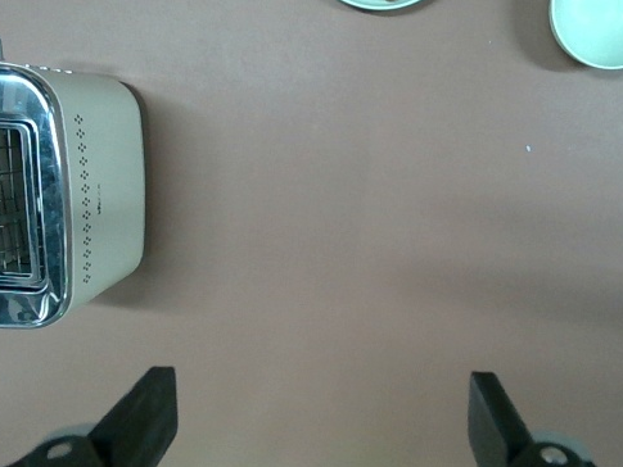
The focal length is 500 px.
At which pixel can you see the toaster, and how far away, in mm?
(96,186), 518 mm

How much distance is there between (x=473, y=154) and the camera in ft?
1.908

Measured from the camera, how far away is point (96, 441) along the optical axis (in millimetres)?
123

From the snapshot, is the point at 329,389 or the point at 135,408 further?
the point at 329,389

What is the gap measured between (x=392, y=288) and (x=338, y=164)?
171 millimetres

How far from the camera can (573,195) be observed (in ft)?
1.892

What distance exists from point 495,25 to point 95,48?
0.475 m

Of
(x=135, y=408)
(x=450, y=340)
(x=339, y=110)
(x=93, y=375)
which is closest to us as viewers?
(x=135, y=408)

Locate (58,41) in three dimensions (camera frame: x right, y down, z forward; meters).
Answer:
(-0.304, -0.232, 0.614)

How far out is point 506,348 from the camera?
0.632 m

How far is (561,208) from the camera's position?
1.910 feet

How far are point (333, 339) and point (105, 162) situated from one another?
347 millimetres

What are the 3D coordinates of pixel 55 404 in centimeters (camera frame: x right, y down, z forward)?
(-35.4, 23.8, 73.3)

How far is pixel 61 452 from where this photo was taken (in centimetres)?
11.4

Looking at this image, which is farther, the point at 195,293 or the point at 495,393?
the point at 195,293

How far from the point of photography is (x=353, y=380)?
0.669 meters

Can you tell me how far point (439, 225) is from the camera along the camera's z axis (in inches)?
23.87

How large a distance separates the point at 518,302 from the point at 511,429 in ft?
1.791
